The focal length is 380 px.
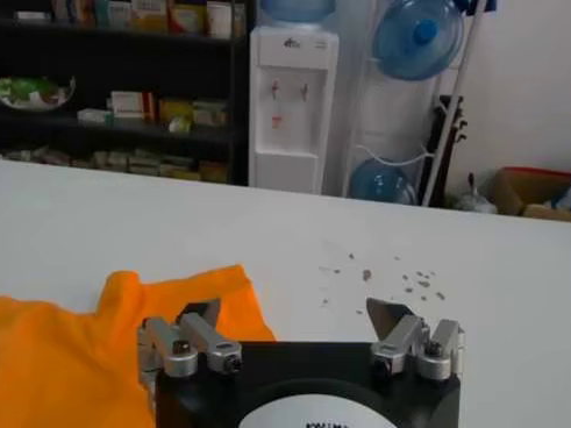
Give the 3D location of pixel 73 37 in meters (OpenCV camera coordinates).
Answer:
(-0.947, -0.786, 1.668)

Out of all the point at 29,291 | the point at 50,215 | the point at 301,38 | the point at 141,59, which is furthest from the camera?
the point at 141,59

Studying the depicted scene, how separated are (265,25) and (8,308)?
4.442 feet

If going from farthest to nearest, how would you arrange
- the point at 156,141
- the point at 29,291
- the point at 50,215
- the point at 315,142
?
the point at 156,141, the point at 315,142, the point at 50,215, the point at 29,291

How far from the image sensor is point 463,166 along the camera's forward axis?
1.846 m

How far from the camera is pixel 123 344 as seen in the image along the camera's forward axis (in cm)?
28.8

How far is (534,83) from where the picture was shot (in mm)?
1622

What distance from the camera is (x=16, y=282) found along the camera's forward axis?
340 mm

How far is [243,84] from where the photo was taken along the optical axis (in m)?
1.622

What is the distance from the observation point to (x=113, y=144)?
6.299 ft

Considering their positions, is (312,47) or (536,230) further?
(312,47)

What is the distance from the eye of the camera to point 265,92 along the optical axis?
1374 millimetres

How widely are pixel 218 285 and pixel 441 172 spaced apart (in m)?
1.564

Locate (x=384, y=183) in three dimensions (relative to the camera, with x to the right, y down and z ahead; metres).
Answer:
(0.422, -0.132, 1.642)

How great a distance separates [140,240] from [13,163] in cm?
29.2

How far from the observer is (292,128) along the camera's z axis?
4.807ft

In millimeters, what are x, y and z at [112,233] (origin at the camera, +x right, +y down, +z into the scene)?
(-190, 21, 410)

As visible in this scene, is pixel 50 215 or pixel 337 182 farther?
pixel 337 182

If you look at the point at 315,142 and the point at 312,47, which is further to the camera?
the point at 315,142

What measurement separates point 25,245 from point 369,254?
35.9 centimetres

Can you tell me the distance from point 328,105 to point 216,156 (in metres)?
0.693

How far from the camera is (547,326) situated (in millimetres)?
337

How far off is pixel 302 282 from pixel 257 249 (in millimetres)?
66
